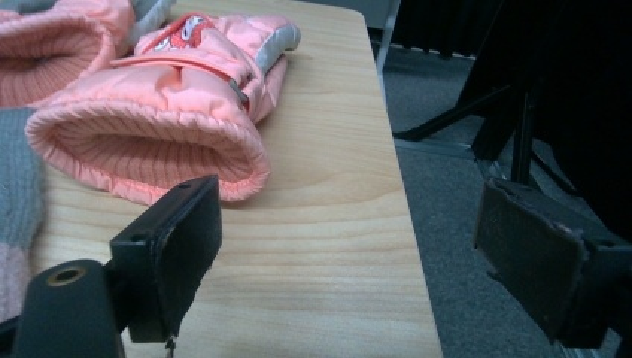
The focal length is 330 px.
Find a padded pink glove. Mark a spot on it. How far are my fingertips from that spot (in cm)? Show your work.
Where the fingertips would meet: at (341, 197), depth ≈ 11.2 cm
Padded pink glove: at (148, 127), depth ≈ 12.7 cm
Forward = object depth - fingertip depth = 12.7 - 11.2 = 1.5 cm
Right of the fingertips ≈ -7.5 cm
Down from the fingertips ≈ -2.7 cm
Straight-line distance = sqrt(forward^2 + right^2 + down^2) = sqrt(1.5^2 + (-7.5)^2 + (-2.7)^2) = 8.1 cm
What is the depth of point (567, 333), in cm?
6.5
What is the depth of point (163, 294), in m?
0.063
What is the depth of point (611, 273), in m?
0.060
